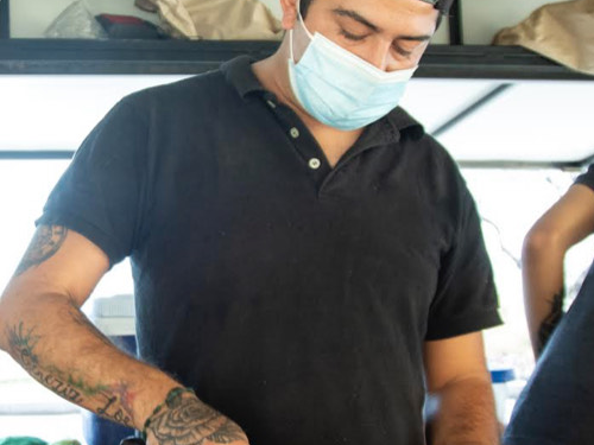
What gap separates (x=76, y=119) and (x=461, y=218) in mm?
2267

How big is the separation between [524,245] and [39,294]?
5.44 feet

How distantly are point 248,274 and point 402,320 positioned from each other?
29 cm

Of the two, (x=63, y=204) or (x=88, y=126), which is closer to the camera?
(x=63, y=204)

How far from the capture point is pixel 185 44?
3.59m

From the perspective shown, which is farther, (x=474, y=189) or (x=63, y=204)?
(x=474, y=189)

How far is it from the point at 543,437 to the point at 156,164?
4.39 ft

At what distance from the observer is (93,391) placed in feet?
5.18

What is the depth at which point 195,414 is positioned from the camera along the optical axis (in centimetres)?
148

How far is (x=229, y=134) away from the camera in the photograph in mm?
1862

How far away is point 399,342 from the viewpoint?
185 centimetres

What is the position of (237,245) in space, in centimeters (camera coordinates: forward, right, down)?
(178, -10, 4)

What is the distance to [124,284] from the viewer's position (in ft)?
13.3

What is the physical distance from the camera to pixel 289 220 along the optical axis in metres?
1.82

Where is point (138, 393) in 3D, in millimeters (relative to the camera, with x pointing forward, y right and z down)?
(1539, -224, 242)

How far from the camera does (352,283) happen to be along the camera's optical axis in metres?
1.81

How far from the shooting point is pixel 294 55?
6.37 ft

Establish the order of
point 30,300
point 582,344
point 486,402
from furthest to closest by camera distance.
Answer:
point 582,344
point 486,402
point 30,300

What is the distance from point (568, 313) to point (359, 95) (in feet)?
3.99

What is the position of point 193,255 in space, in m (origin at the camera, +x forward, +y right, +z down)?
(1.78, -0.17, 0.05)

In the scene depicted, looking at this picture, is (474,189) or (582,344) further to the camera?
(474,189)

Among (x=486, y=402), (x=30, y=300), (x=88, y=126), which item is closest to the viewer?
(x=30, y=300)

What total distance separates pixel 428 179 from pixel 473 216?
118mm
